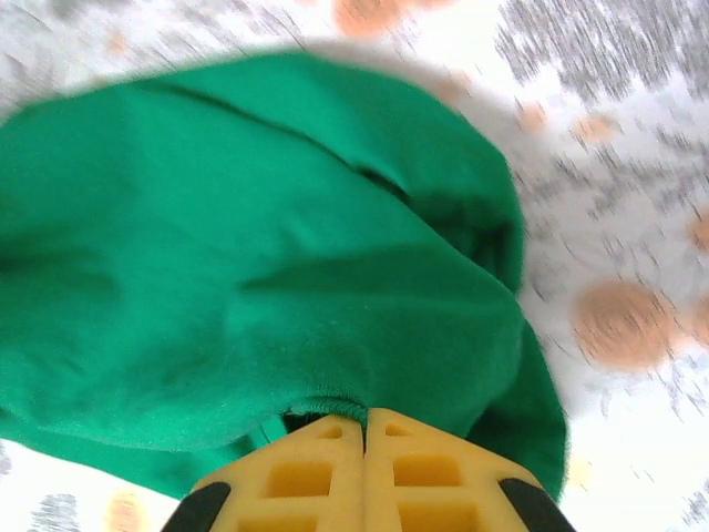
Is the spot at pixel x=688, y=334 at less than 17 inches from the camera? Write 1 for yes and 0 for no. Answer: 1
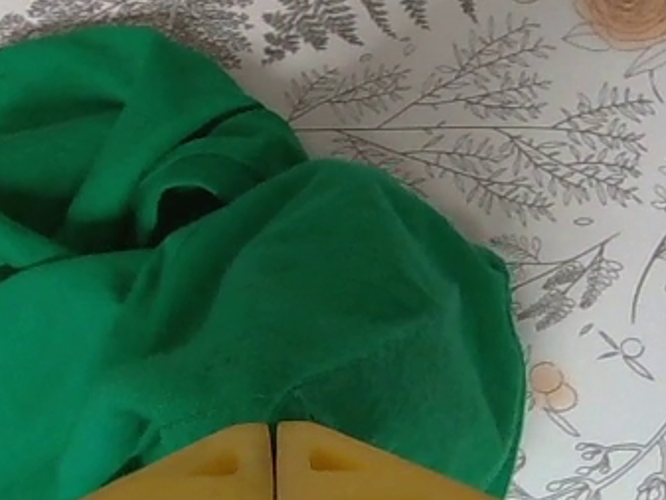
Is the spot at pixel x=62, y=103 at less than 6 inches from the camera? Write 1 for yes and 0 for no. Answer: 0
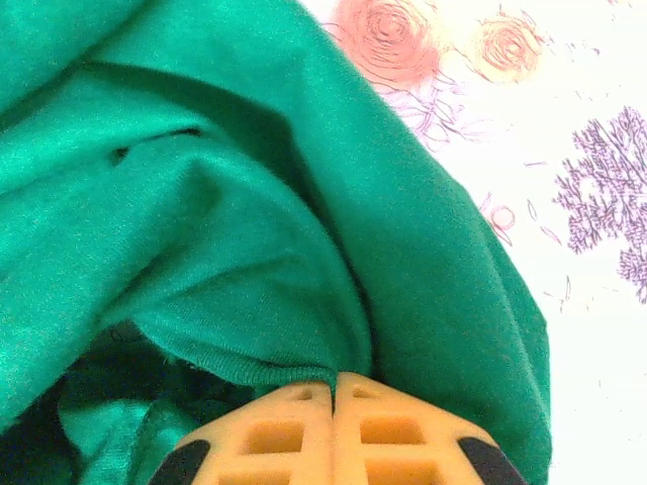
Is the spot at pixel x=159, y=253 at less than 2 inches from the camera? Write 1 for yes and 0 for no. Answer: 0
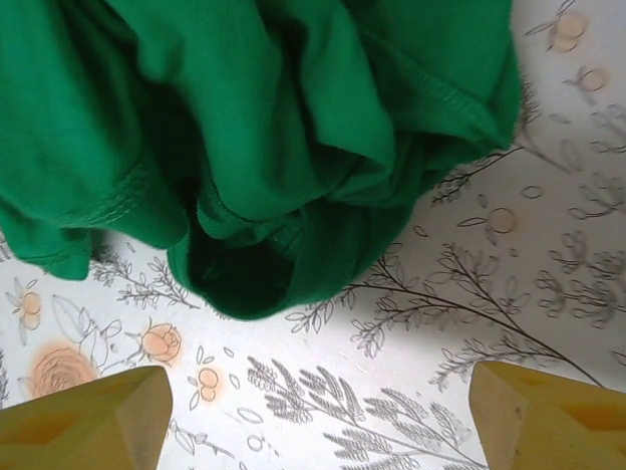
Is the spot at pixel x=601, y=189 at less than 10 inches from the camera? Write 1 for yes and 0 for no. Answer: 1
